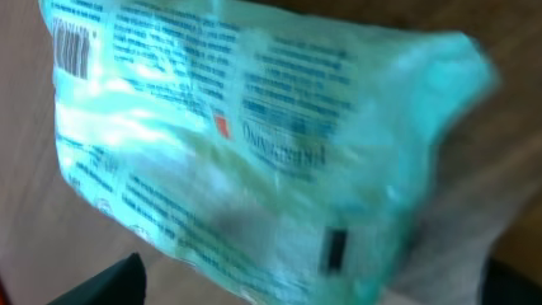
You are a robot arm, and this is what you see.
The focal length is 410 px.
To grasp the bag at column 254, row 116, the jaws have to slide left.
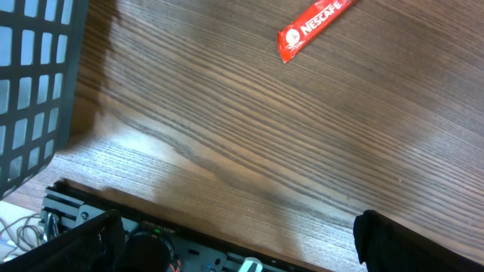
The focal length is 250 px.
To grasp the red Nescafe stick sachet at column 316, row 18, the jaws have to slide right.
